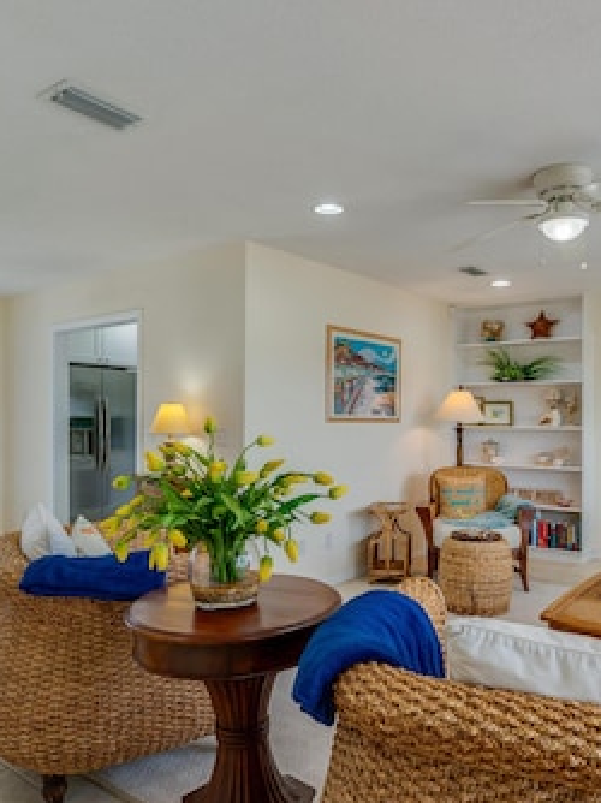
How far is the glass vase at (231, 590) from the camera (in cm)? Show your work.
Edge pixels: (189, 579), (260, 579)
Real size ≈ 19.7 cm
Size in pixels = 260 - 189 = 71 px
Focal length ≈ 640 px
Distance from the camera = focal length * real size / size in pixels = 640 * 19.7 / 71 = 177.6 cm
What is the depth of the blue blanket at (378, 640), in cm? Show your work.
Edge pixels: (291, 694), (438, 631)
Real size ≈ 30.2 cm
Size in pixels = sqrt((438 - 291)^2 + (694 - 631)^2) = 160 px
Distance from the camera = focal length * real size / size in pixels = 640 * 30.2 / 160 = 120.8 cm
